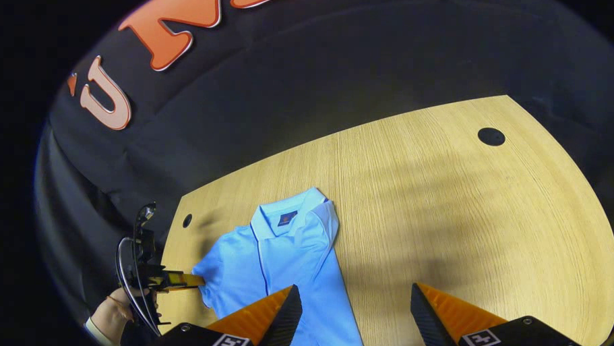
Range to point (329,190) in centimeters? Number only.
40.3
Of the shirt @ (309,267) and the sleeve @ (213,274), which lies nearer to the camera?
shirt
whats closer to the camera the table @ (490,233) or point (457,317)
point (457,317)
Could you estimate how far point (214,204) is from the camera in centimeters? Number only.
59.2
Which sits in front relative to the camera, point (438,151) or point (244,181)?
point (438,151)
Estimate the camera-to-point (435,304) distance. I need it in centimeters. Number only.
8.4
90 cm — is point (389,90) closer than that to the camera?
Yes.
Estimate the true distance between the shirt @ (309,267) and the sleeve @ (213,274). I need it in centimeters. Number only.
25.2
